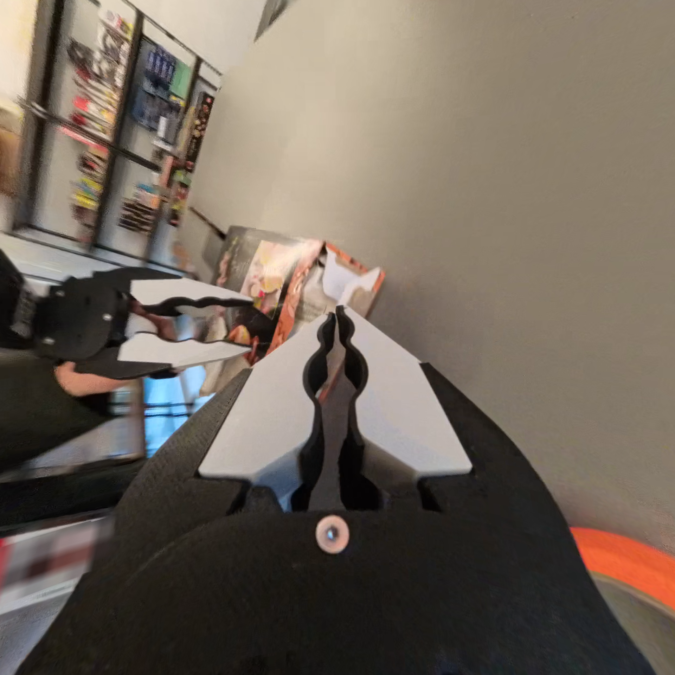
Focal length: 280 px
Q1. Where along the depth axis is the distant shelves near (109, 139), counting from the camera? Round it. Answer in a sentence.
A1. The estimated depth of the distant shelves near (109, 139) from the camera is 301 cm.

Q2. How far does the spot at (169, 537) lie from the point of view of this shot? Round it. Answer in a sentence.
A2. The distance from the camera to the spot at (169, 537) is 5 cm.

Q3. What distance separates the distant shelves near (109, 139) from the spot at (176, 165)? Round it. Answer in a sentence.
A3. The actual distance between the distant shelves near (109, 139) and the spot at (176, 165) is close to 222 cm.

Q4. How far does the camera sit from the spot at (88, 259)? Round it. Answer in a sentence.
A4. From where the picture was taken, the spot at (88, 259) is about 364 cm away.

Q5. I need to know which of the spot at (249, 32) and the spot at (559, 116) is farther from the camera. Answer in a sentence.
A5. Given the spot at (249, 32) and the spot at (559, 116), the farther one from the lens is the spot at (249, 32).

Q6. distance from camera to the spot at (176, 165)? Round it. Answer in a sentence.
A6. The range from the camera to the spot at (176, 165) is 171 cm.

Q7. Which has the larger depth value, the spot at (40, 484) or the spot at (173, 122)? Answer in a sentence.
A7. Comparing how far the spot at (40, 484) and the spot at (173, 122) are from the camera, the farther is the spot at (173, 122).

